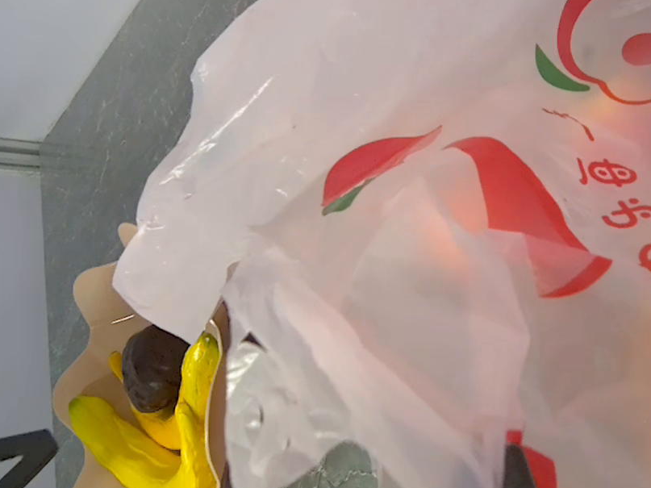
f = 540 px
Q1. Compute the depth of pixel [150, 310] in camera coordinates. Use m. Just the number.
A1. 0.312

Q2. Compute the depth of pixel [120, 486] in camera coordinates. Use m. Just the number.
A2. 0.552

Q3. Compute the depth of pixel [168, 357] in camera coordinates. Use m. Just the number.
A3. 0.495

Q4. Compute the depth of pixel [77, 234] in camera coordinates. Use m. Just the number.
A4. 0.781

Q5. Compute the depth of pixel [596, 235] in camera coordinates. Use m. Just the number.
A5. 0.132

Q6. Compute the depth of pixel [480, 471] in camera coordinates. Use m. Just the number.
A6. 0.086

